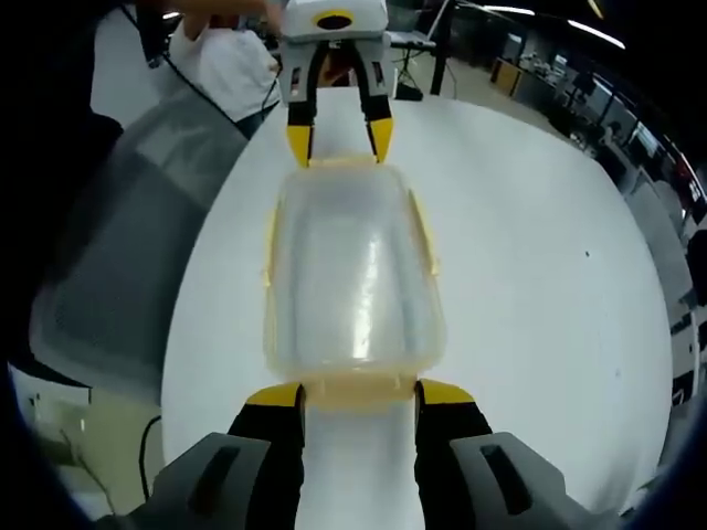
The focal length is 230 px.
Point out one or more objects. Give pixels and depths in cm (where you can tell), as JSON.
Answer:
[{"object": "container", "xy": [351, 271], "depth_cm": 20.7}, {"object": "chair", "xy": [144, 221]}]

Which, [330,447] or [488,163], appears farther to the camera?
[488,163]

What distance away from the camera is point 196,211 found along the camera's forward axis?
0.275 metres

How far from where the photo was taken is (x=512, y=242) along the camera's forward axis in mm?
254

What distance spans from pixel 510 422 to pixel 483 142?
470 mm

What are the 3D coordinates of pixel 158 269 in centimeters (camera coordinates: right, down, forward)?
(-24.7, -0.3, 21.4)

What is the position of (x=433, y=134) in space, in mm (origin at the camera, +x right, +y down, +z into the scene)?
(142, -257, 363)

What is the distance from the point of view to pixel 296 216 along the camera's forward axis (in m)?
0.234

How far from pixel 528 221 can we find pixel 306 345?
0.339 metres

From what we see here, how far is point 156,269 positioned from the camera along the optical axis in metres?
0.210

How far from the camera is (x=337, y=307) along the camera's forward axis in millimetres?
191

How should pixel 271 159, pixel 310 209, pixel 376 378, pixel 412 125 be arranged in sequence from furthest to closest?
pixel 412 125 → pixel 271 159 → pixel 310 209 → pixel 376 378

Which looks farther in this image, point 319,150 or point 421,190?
point 319,150

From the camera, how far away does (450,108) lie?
1.441 ft

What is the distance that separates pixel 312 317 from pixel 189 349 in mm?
147

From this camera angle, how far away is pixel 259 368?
7.40 inches

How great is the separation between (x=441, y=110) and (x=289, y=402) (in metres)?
0.594

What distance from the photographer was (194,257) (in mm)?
237
